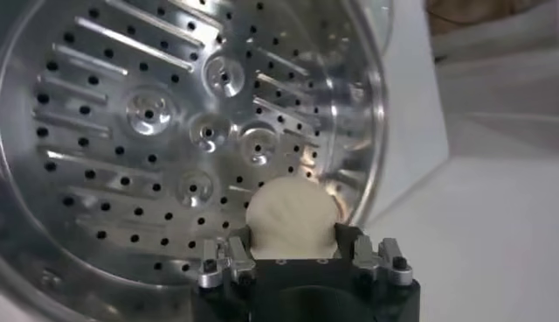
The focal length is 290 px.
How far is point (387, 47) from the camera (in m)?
0.545
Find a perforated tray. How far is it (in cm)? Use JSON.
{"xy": [167, 131], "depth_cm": 23.9}
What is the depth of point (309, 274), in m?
0.150
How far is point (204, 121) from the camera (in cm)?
25.3
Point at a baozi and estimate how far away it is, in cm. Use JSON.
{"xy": [291, 217], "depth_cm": 22.5}
